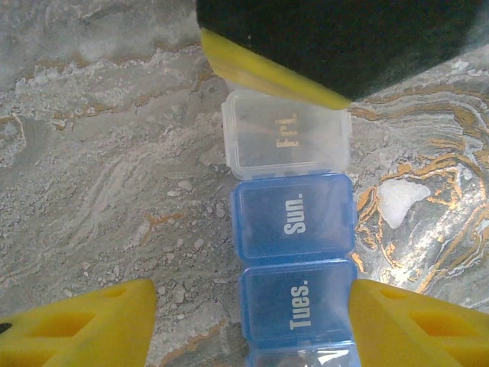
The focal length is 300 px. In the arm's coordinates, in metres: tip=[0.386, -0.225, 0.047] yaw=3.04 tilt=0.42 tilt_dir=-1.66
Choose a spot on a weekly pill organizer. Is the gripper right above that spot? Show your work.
Weekly pill organizer: at (294, 252)
Where the gripper would land: (252, 288)
Offset right in the picture ≈ 0.014 m
Offset up in the picture ≈ 0.012 m
Picture right, in the arm's axes = (cos(yaw), sin(yaw)) = (cos(3.04), sin(3.04)) = (-0.995, 0.101)
Picture up, in the arm's axes = (-sin(yaw), cos(yaw)) = (-0.101, -0.995)
Move = offset right × picture right + offset up × picture up = 0.014 × (-0.995, 0.101) + 0.012 × (-0.101, -0.995) = (-0.015, -0.011) m
Target = tip + move = (0.386, -0.225) + (-0.015, -0.011) = (0.371, -0.236) m
Length of the move = √((-0.015)² + (-0.011)²) = 0.019 m
Lined up (within 0.02 m)? 0.019 < 0.02, so yes
